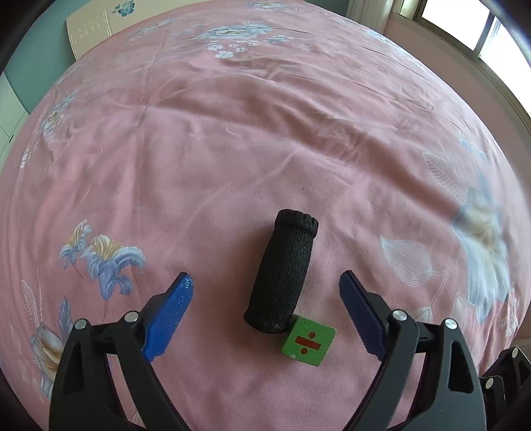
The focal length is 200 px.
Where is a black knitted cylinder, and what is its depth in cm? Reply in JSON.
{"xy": [281, 276], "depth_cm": 12.6}
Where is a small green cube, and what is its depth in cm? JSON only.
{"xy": [308, 341], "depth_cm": 11.3}
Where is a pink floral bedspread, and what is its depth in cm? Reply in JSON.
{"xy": [161, 159], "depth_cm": 18.8}
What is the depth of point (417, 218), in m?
0.170
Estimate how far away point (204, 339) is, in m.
0.129
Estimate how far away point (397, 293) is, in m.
0.142
